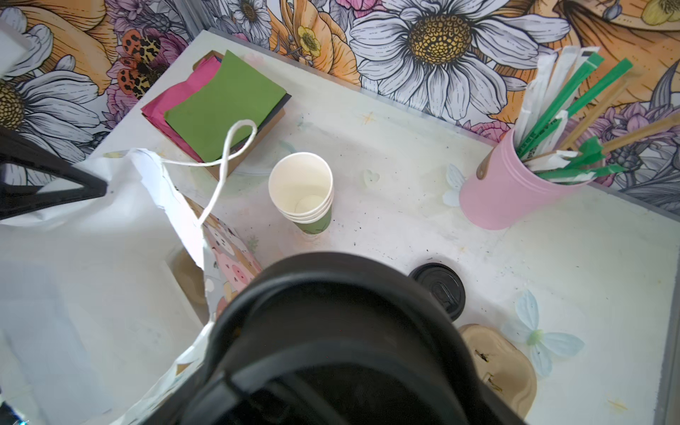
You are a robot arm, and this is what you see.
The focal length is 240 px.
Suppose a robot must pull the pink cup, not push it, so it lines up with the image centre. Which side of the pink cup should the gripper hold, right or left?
left
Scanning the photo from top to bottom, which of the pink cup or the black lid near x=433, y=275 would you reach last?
the black lid
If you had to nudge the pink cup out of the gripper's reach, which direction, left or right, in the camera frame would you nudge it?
right
